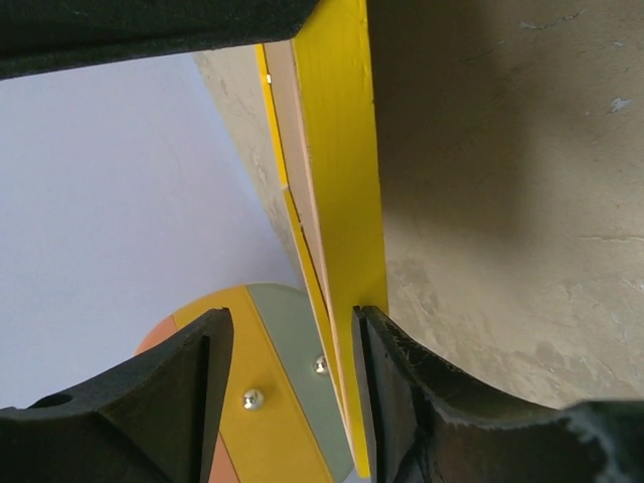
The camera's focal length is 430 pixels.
[INFO] sensor-to-surface at (163, 451) distance: 0.081 metres.
[INFO] the surface at (14, 321) range from camera: 0.520 metres.
[INFO] farther object (the surface at (183, 436) | the surface at (69, 289)): The surface at (69, 289).
[INFO] Euclidean the surface at (183, 436)–the surface at (14, 321): 0.554 metres.
[INFO] sensor-to-surface at (530, 170) distance: 0.220 metres.
